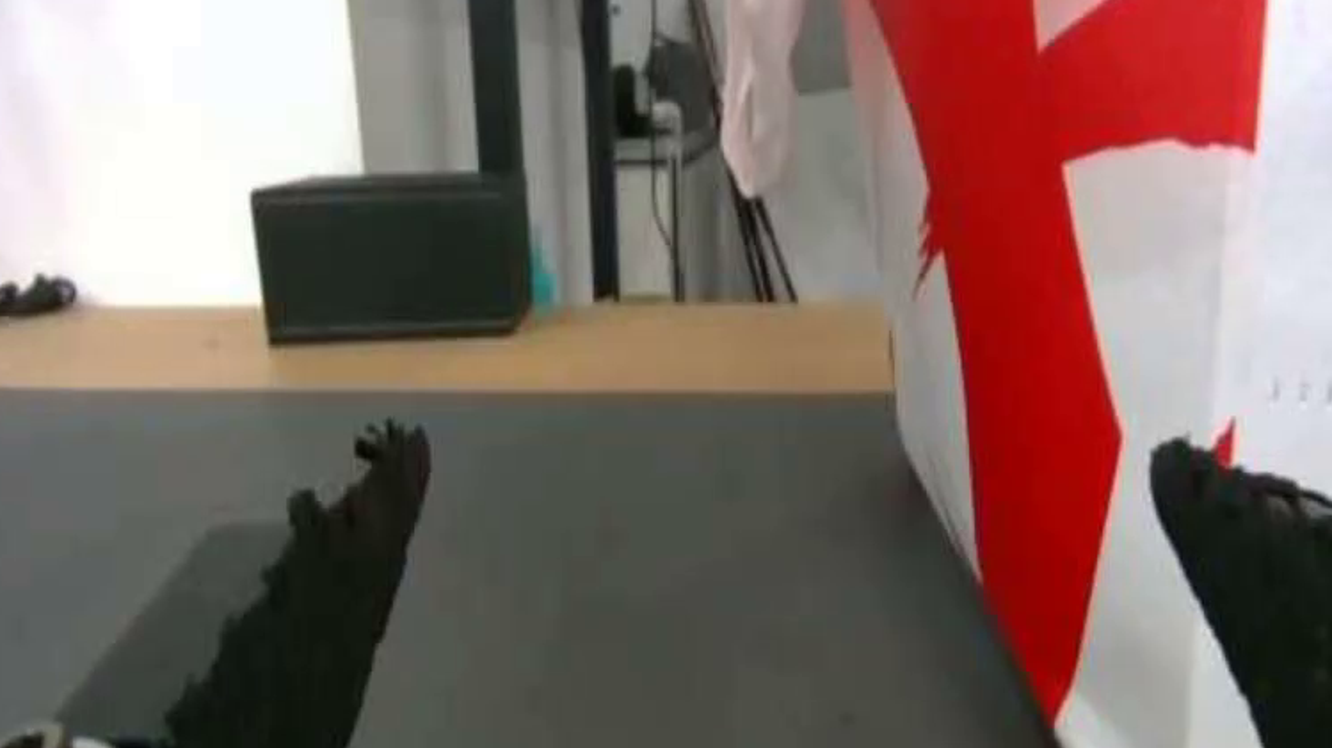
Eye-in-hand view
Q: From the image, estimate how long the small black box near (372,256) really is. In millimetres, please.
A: close to 216 millimetres
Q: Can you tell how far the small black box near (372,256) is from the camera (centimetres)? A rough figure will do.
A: Estimated at 71 centimetres.
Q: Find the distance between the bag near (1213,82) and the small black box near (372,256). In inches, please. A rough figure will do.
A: Straight line: 26 inches.
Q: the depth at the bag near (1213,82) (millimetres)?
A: Around 173 millimetres.
